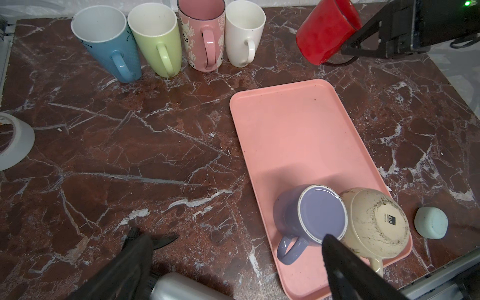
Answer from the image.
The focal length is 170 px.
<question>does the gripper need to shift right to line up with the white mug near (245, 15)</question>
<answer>yes</answer>
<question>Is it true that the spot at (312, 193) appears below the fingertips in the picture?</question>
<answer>No.</answer>
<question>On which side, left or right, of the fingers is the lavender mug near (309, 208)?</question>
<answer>Should be right.</answer>
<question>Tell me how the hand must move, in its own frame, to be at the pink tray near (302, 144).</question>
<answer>In the tool frame, the offset from the fingertips to the pink tray near (302, 144) is 14.2 centimetres right, 6.7 centimetres down and 26.9 centimetres forward.</answer>
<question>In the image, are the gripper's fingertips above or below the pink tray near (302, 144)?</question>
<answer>The gripper's fingertips appear below the pink tray near (302, 144) in the image.</answer>
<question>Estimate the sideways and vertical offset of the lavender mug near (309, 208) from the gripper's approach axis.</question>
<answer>The alignment correction needed for the lavender mug near (309, 208) in the gripper's own frame is 9.9 centimetres right and 8.6 centimetres down.</answer>
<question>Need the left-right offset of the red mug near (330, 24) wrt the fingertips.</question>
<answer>15.7 centimetres right to line up with the red mug near (330, 24).</answer>
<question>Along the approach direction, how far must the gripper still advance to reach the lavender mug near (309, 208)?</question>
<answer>Around 11.2 centimetres to go.</answer>
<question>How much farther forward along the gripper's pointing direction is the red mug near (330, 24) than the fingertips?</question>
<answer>The red mug near (330, 24) is 27.5 centimetres ahead.</answer>
